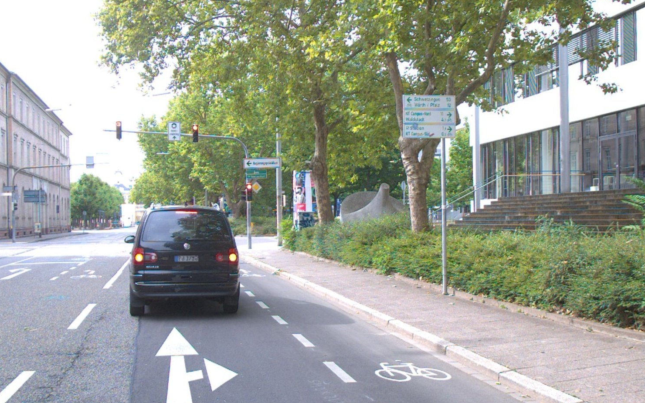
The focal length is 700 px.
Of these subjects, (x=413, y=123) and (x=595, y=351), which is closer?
(x=595, y=351)

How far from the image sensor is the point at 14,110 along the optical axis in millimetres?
63888

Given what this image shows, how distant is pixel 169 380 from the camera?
678cm

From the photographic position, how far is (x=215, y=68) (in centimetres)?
3191

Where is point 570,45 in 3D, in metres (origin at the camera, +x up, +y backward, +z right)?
(2.68, -12.72, 4.48)

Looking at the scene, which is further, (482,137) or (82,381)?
(482,137)

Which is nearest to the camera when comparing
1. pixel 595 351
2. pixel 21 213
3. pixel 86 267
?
pixel 595 351

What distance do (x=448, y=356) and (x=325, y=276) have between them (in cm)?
967

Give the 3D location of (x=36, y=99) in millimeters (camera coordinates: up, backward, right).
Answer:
(9948, -72749, -29267)

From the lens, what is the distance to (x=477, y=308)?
11071 mm

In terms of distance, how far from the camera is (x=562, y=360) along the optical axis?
281 inches

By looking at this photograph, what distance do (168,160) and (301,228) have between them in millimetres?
46147

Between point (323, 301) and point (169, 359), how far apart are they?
597cm

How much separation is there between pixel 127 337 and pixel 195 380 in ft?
9.17

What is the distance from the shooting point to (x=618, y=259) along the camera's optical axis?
8.32 m

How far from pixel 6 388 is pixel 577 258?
282 inches

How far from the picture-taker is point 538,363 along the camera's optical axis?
7178mm

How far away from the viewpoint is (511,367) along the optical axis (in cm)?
699

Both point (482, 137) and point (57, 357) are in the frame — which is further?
point (482, 137)

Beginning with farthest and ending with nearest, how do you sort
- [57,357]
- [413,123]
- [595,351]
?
[413,123], [57,357], [595,351]

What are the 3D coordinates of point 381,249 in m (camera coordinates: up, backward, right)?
(-1.14, -17.25, 1.45)

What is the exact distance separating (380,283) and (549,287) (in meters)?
5.52

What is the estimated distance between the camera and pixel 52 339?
903cm
